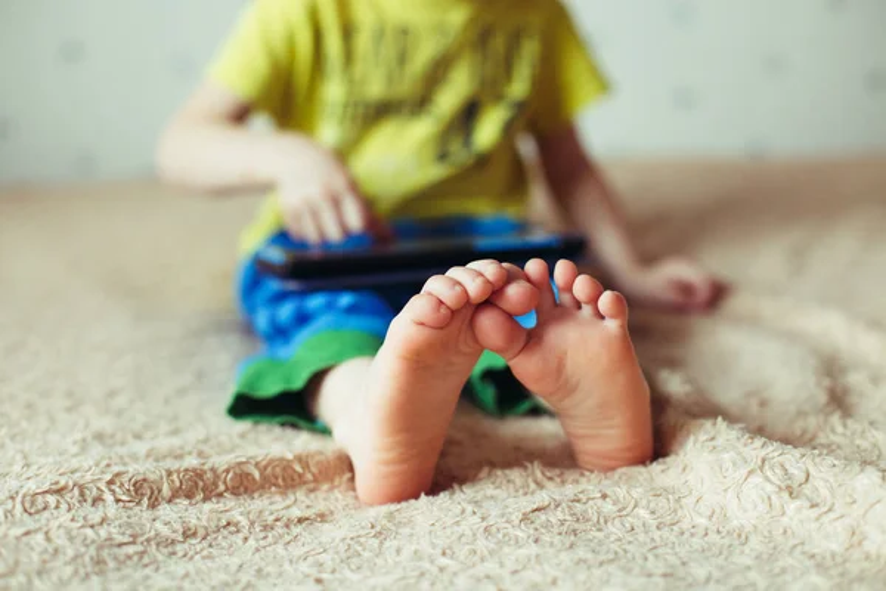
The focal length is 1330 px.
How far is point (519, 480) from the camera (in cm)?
78.3
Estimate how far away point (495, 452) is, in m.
0.830
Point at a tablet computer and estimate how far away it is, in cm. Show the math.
Pixel: (409, 257)
Endpoints: (259, 269), (584, 243)
Span in pixels = sqrt((584 - 259)**2 + (269 - 243)**2) = 326 px
Physical span ~ 24.0 cm
Distance from the camera = focal length * physical span / span in pixels = 1330 * 24.0 / 326 = 97.9 cm
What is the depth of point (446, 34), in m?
1.126
